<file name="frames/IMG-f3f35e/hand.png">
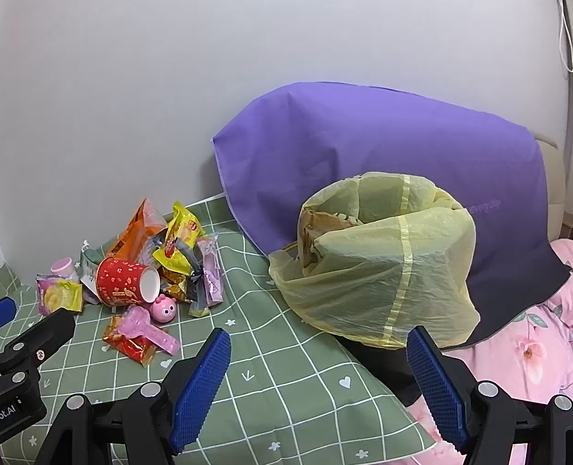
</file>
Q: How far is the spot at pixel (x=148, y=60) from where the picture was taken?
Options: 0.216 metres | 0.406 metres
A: 0.406 metres
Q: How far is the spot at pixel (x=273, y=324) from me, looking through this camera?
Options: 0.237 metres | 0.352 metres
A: 0.352 metres
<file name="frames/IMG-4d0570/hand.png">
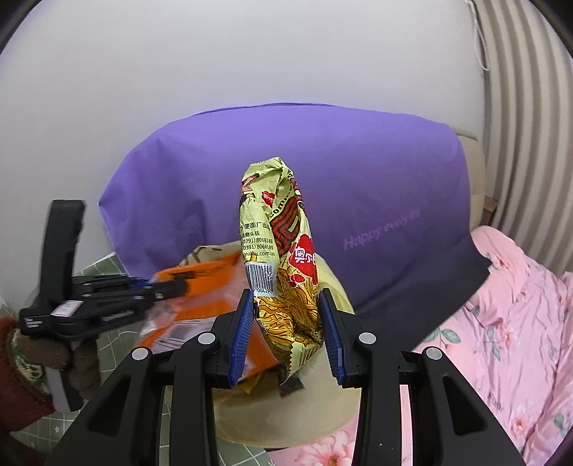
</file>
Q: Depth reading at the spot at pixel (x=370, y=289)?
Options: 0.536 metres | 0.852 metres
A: 0.536 metres
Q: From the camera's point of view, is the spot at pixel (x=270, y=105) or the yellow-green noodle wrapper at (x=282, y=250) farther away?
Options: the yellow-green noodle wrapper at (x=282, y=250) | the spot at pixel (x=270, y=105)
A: the spot at pixel (x=270, y=105)
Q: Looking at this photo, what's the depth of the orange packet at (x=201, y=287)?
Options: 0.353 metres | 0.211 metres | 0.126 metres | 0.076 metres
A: 0.211 metres
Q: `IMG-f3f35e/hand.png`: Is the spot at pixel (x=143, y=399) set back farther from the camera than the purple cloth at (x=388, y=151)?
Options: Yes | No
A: No
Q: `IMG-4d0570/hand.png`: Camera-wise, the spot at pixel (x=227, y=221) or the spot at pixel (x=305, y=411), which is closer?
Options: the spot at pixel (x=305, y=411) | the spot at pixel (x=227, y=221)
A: the spot at pixel (x=305, y=411)
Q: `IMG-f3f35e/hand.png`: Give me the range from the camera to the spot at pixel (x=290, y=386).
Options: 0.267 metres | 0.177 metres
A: 0.267 metres
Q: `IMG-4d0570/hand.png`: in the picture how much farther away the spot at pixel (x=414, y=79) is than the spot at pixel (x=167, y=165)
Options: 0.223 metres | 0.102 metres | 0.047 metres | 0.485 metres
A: 0.223 metres
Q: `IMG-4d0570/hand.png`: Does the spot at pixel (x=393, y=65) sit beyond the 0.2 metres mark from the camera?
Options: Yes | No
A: Yes
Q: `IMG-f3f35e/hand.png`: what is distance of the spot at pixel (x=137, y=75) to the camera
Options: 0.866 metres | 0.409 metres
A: 0.409 metres
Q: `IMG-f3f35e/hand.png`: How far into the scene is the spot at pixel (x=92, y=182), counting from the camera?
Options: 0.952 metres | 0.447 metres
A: 0.447 metres
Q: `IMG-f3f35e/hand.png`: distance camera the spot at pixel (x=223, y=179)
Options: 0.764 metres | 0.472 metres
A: 0.472 metres
